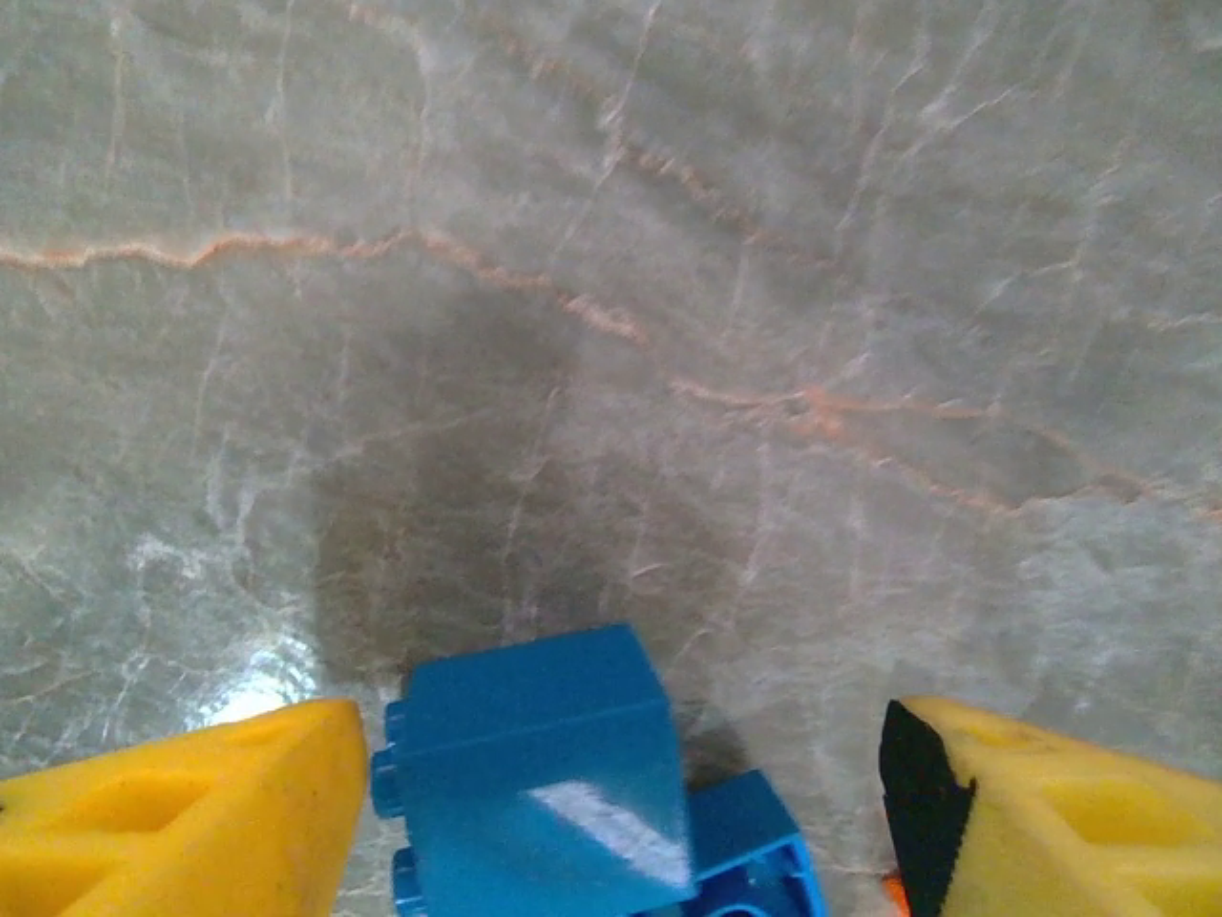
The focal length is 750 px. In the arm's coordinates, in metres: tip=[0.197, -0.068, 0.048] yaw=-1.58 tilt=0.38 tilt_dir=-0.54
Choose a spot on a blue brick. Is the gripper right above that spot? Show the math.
Blue brick: pixel (526, 765)
Where the gripper would land: (594, 697)
Error right in the image ~ -0.010 m
Error up in the image ~ -0.007 m
Image right, in the arm's axes = (cos(yaw), sin(yaw)) = (cos(-1.58), sin(-1.58)) = (-0.009, -1.000)
Image up, in the arm's axes = (-sin(yaw), cos(yaw)) = (1.000, -0.009)
Move = error right * image right + error up * image up = -0.010 * (-0.009, -1.000) + (-0.007) * (1.000, -0.009) = (-0.007, 0.010) m
Goal = tip + move = (0.197, -0.068) + (-0.007, 0.010) = (0.190, -0.058) m
Length of the move = sqrt((-0.007)**2 + 0.010**2) = 0.012 m
Lined up (within 0.02 m)? 0.012 < 0.02, so yes
